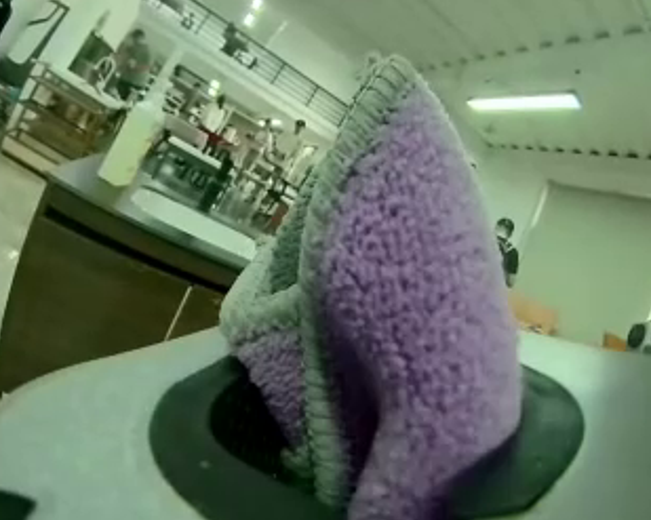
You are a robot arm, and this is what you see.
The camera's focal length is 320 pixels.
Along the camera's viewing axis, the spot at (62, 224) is 62 centimeters out.
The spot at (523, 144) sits 389 centimeters from the camera.
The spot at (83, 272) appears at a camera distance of 68 centimeters.
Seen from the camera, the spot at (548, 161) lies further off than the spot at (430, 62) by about 62 centimeters.
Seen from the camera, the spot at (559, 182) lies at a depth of 360 centimeters.
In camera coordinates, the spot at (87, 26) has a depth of 219 centimeters.
